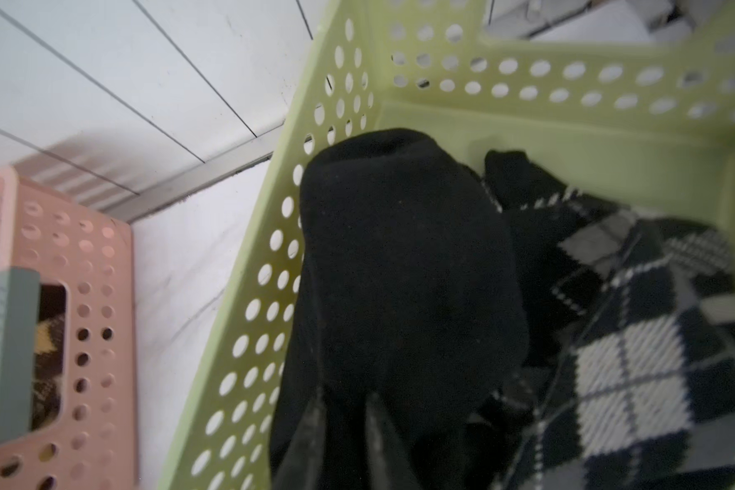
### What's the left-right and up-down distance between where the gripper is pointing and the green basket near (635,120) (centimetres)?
Slide 15.0 centimeters right and 7.9 centimeters up.

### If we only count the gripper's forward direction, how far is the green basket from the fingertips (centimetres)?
Estimated 9.7 centimeters.

